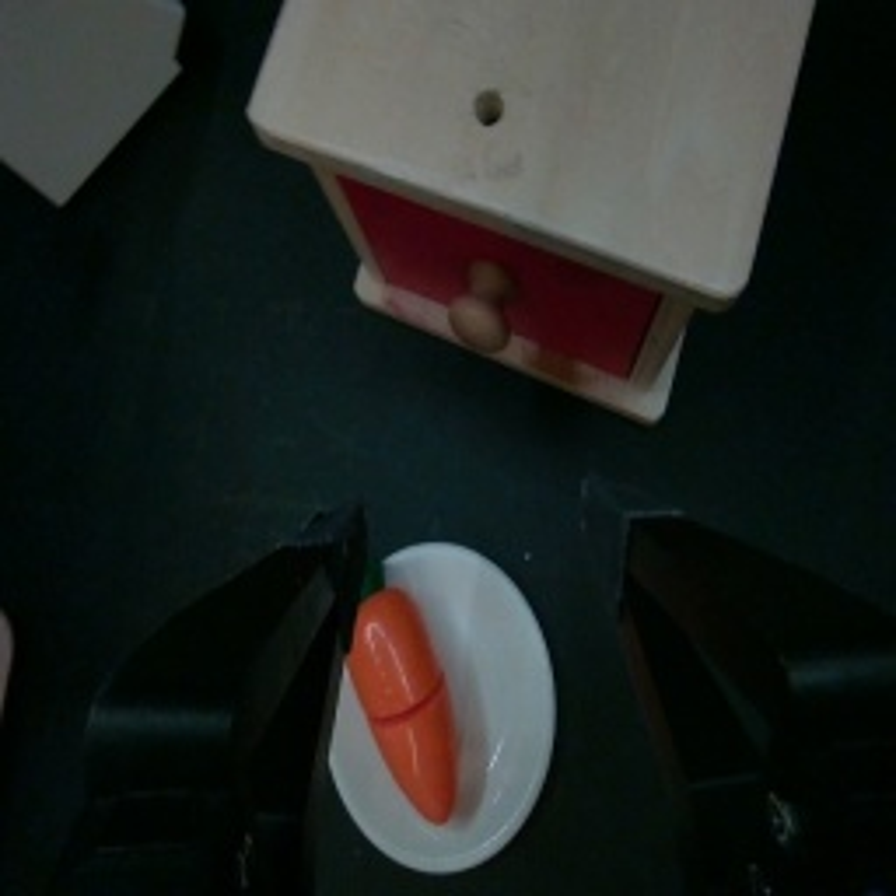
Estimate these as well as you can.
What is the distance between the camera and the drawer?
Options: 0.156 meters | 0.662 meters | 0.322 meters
0.156 meters
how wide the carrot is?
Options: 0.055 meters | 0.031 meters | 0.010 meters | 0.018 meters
0.031 meters
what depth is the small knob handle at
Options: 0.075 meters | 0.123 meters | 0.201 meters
0.201 meters
